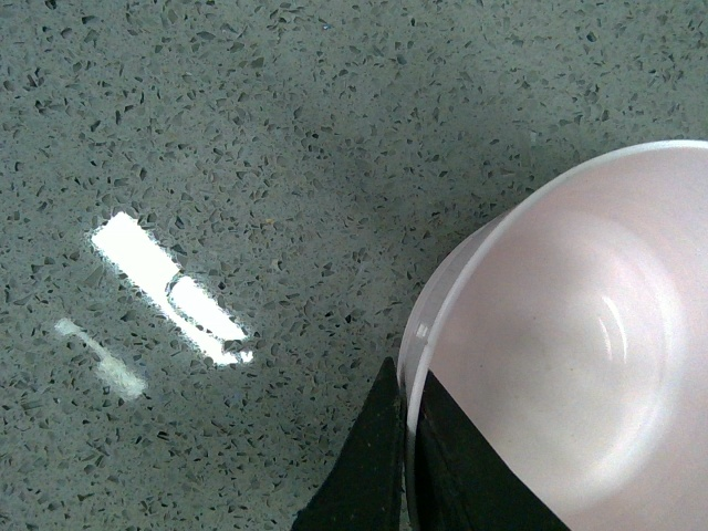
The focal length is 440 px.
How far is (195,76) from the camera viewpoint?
0.397ft

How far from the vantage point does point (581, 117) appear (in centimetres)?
13.5

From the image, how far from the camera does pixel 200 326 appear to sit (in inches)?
4.88

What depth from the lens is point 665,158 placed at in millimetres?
88

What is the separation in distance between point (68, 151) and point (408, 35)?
100 mm

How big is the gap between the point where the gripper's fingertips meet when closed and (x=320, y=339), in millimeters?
33

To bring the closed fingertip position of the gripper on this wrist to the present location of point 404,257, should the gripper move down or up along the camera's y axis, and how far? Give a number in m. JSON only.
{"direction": "up", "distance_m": 0.027}

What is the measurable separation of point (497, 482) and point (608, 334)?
0.094 metres

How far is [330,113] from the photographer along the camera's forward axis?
0.413 ft

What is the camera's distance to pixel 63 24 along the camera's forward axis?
0.116 metres

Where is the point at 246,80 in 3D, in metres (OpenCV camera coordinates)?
(-0.030, -0.053, 0.123)

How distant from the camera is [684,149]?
8.5 cm

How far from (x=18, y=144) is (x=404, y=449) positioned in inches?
4.89

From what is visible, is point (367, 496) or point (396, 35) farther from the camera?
point (396, 35)

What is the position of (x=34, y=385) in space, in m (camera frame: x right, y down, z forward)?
(-0.087, 0.031, 0.119)

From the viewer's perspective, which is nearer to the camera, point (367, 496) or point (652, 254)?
point (367, 496)

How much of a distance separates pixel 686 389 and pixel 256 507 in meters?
0.135

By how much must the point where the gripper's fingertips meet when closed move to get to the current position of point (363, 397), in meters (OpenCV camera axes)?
(-0.005, 0.015, 0.031)

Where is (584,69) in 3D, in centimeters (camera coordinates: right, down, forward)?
(7.1, -6.2, 13.5)

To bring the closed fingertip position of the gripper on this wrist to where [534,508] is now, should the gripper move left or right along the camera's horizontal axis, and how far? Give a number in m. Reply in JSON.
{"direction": "right", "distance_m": 0.017}

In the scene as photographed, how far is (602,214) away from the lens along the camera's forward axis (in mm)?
122

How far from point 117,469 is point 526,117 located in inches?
6.18

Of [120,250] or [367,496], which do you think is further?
[120,250]

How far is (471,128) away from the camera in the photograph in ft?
0.430

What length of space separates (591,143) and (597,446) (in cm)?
9.5
